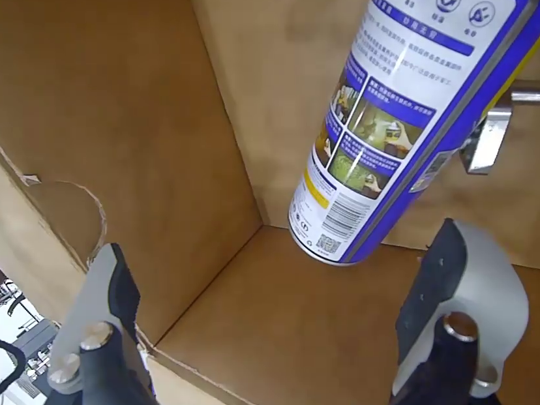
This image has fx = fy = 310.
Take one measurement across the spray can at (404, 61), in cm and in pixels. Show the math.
True span ~ 5.9 cm
Edge pixels: (353, 42), (498, 98)
Span in the image = sqrt((498 - 353)**2 + (98 - 42)**2) = 155 px
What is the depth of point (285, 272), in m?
0.25
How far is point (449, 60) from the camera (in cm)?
10.1
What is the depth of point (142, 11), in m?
0.18
